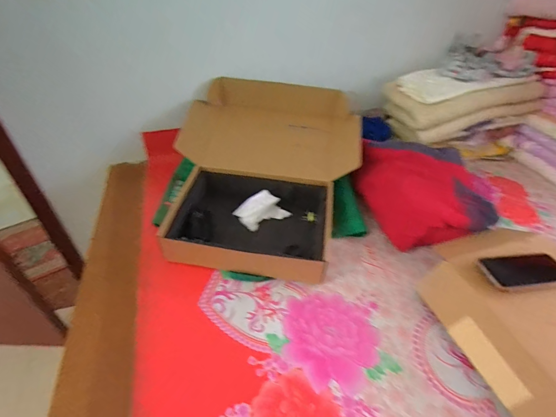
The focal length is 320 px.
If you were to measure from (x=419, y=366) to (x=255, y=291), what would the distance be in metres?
0.33

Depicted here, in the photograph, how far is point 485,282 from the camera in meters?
0.58

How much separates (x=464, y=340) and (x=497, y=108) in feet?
2.29

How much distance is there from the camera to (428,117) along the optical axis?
88.6 cm

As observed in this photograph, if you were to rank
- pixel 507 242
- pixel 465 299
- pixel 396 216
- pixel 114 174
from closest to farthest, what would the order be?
1. pixel 465 299
2. pixel 507 242
3. pixel 396 216
4. pixel 114 174

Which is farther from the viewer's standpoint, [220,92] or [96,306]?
[220,92]

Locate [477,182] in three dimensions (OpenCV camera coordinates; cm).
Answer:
(55.9, -7.4, 91.0)

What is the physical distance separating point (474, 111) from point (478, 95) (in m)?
0.04

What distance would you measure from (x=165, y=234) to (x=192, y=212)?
94mm

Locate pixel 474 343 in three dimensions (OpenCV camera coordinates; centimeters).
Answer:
(33.1, 22.7, 54.6)

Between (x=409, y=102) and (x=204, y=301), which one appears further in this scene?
(x=409, y=102)

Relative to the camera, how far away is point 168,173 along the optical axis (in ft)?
2.76

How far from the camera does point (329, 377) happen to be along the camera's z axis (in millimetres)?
552

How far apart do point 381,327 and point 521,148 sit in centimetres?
76.3

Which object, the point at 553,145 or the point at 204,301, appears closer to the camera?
the point at 204,301

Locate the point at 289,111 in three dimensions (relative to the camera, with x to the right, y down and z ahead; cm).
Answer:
(3.2, -28.1, 93.7)

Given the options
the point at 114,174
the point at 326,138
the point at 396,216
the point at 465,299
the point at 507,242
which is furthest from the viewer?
the point at 114,174

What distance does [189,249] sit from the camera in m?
0.68

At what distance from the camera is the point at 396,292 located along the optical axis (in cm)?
67.3

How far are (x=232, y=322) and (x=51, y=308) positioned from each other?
1117 millimetres

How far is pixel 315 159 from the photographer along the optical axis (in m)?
0.82

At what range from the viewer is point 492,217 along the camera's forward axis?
0.71 m

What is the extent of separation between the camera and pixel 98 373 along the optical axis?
53.8 centimetres
